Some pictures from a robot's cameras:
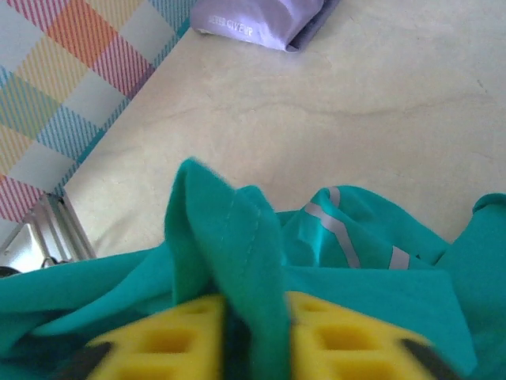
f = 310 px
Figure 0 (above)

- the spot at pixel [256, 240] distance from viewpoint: 8 centimetres.
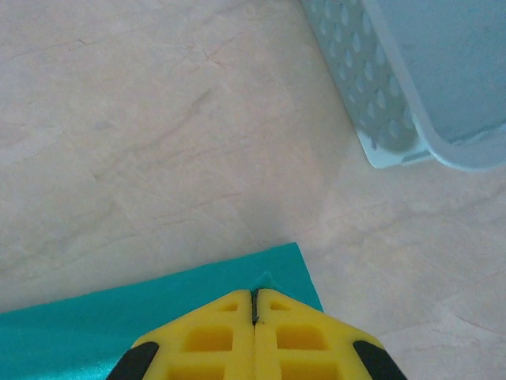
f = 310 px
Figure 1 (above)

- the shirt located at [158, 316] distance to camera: 19 centimetres.
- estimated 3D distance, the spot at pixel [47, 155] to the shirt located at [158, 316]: 13 centimetres.
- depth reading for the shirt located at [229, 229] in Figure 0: 7 centimetres.
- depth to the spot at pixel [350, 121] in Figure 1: 20 centimetres.
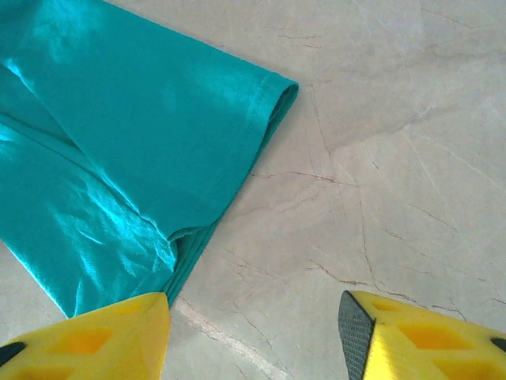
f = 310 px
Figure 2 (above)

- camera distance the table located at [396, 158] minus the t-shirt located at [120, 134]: -7 centimetres.
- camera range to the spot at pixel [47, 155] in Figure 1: 20 centimetres.
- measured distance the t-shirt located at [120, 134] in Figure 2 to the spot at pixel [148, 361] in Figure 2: 18 centimetres.
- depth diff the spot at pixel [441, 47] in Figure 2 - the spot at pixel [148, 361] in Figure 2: 8 centimetres.
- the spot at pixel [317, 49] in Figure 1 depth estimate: 20 centimetres.
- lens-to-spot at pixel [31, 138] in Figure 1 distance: 20 centimetres.
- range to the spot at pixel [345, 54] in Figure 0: 39 centimetres.
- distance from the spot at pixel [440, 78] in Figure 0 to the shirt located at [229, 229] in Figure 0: 34 centimetres.
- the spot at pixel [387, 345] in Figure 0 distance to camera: 6 centimetres.
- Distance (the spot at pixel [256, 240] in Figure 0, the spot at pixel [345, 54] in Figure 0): 38 centimetres.
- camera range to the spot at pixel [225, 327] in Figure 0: 8 centimetres.
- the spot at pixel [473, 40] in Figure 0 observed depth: 31 centimetres.
